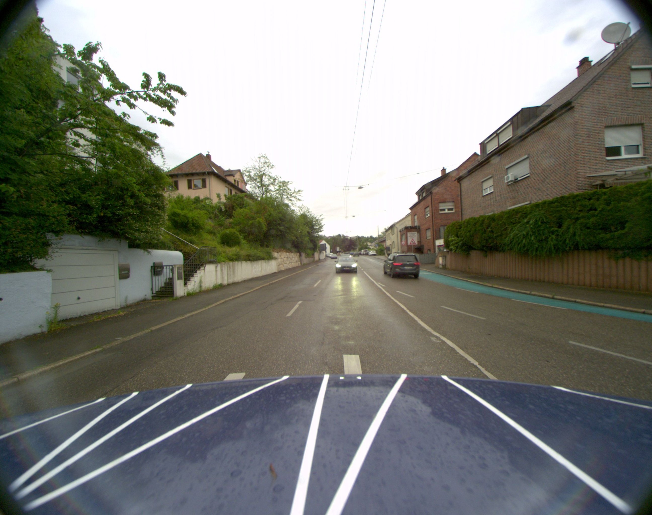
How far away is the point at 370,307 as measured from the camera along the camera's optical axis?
7499 mm

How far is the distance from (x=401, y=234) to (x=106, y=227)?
34.8 meters

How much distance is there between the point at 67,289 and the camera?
6913 millimetres

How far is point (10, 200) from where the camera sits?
15.7ft

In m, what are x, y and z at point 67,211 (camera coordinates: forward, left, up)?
(6.44, 7.31, 1.35)

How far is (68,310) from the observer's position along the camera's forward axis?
22.6ft

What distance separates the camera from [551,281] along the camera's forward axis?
1083 cm

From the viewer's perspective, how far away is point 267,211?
22888mm

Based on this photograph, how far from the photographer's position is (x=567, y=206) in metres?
9.81

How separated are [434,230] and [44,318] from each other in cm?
3030

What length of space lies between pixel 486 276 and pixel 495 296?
242 inches

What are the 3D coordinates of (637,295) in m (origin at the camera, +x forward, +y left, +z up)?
(8.40, -11.37, -1.30)

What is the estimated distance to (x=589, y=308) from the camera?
7220 mm

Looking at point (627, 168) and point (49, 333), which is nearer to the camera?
point (49, 333)

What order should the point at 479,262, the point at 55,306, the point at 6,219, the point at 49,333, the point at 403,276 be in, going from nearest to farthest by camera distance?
the point at 6,219, the point at 49,333, the point at 55,306, the point at 403,276, the point at 479,262

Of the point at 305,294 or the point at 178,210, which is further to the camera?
the point at 178,210

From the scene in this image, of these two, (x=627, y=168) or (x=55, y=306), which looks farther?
(x=627, y=168)

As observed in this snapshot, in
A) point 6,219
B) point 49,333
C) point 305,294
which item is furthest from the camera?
point 305,294

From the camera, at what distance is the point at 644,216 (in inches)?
311

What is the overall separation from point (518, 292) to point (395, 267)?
6077 mm

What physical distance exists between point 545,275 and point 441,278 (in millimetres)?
5265

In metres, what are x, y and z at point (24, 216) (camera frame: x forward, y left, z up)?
(4.91, 6.51, 0.94)

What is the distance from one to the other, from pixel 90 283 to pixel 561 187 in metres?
21.2
